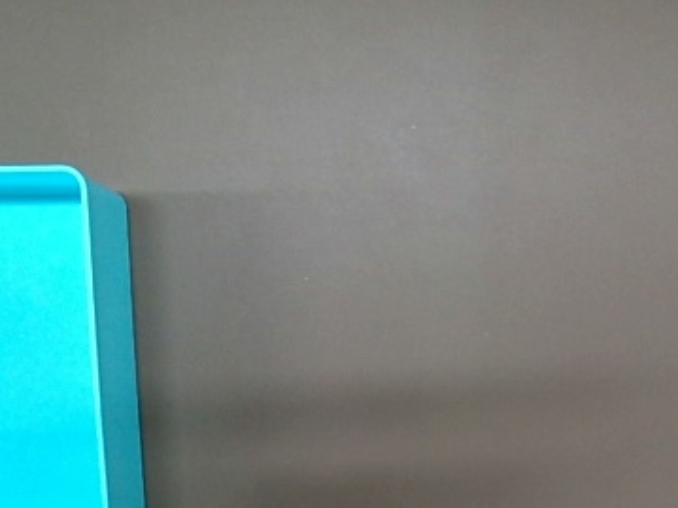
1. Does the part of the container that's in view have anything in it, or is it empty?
The part of the container in view looks empty.
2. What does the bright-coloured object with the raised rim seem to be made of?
It seems to be made of plastic.
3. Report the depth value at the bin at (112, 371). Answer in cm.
53 cm
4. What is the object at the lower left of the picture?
It is a cyan tray or bin with raised sides, only partly in view.
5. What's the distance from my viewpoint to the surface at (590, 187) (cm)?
58 cm
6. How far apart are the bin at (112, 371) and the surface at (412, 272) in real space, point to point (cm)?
23 cm
